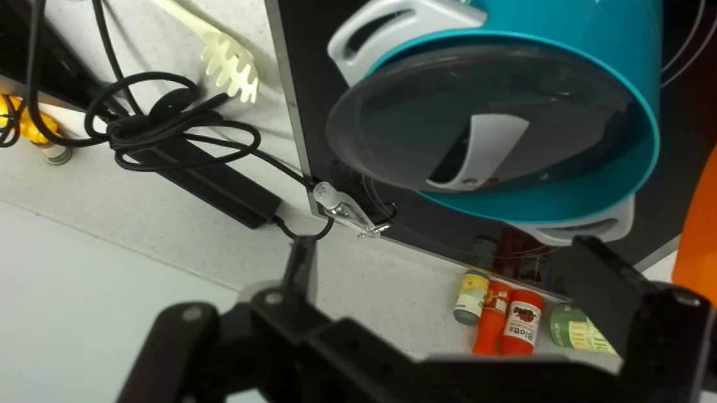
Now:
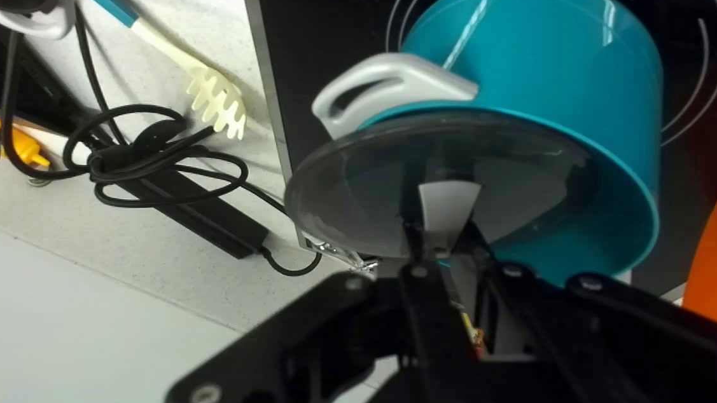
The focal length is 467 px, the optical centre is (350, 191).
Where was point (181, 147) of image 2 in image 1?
[197, 112]
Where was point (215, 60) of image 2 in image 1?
[228, 25]
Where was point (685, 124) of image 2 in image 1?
[684, 64]
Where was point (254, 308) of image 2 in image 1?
[270, 276]
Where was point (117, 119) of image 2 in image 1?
[132, 89]
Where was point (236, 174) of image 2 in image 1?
[249, 142]
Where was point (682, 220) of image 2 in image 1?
[684, 164]
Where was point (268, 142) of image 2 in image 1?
[280, 107]
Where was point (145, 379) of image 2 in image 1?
hidden
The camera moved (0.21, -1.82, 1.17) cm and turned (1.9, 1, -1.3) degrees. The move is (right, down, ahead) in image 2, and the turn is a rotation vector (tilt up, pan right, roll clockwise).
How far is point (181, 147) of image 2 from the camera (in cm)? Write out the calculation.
Same point in image 1: (197, 112)
Lens distortion: small
With the camera's turn undone = (197, 112) rotated by (-1.9, -1, 1.3) degrees = (190, 124)
Shift in y = 124 - 147 = -23 px
Pixels from centre = 124 - 191 = -67 px
Depth = (focal length * move down - pixels from centre * move ahead) / shift = (467 * (-1.82) - (-67) * 1.17) / (-23) = (-849.94 - (-78.39)) / (-23) = -771.55 / (-23) = 33.5 cm
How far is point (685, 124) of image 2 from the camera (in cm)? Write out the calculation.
Same point in image 1: (684, 64)
Lens distortion: small
With the camera's turn undone = (684, 64) rotated by (-1.9, -1, 1.3) degrees = (672, 89)
Shift in y = 89 - 124 = -35 px
Pixels from centre = 89 - 191 = -102 px
Depth = (focal length * move down - pixels from centre * move ahead) / shift = (467 * (-1.82) - (-102) * 1.17) / (-35) = (-849.94 - (-119.34)) / (-35) = -730.6 / (-35) = 20.9 cm
